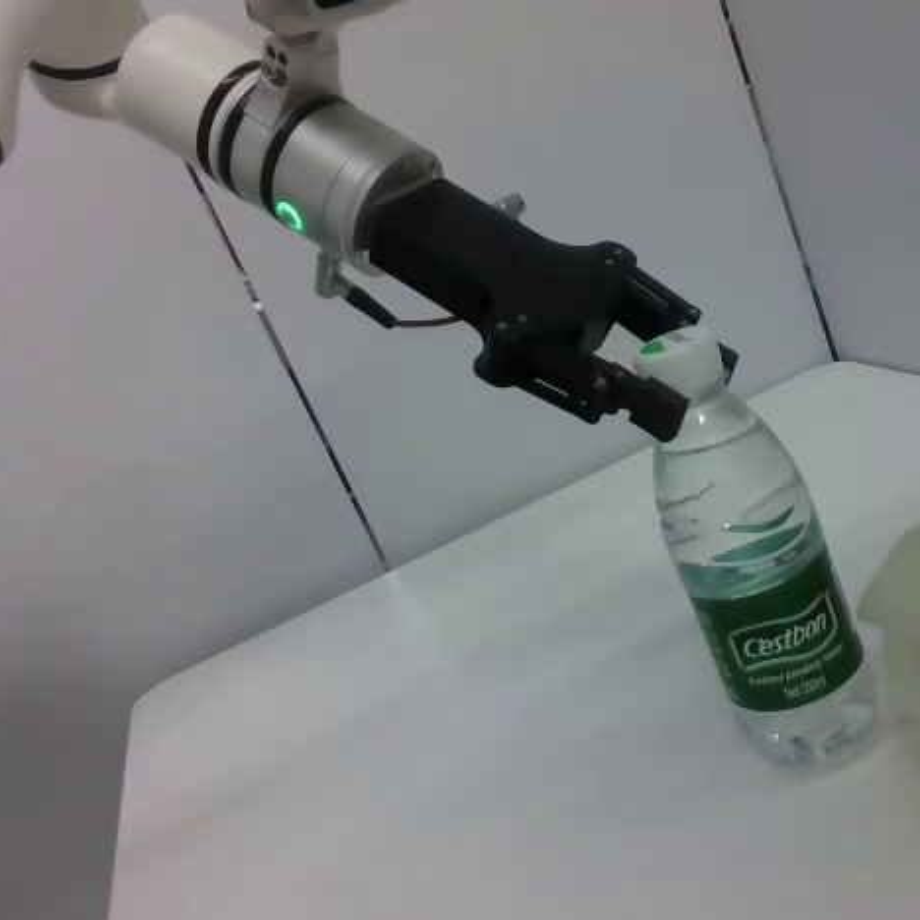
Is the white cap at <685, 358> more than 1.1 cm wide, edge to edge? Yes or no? yes
